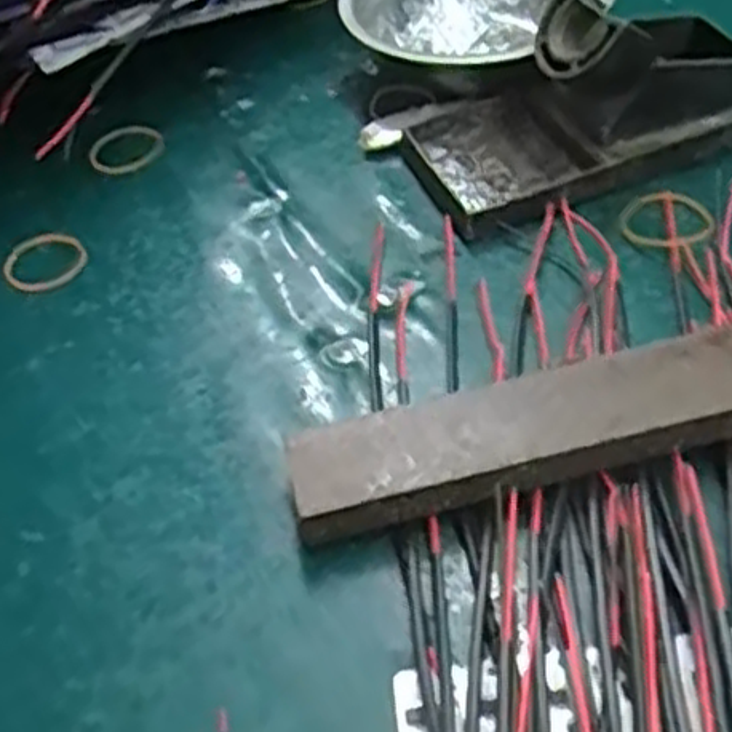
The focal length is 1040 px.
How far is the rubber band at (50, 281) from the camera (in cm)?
43.4
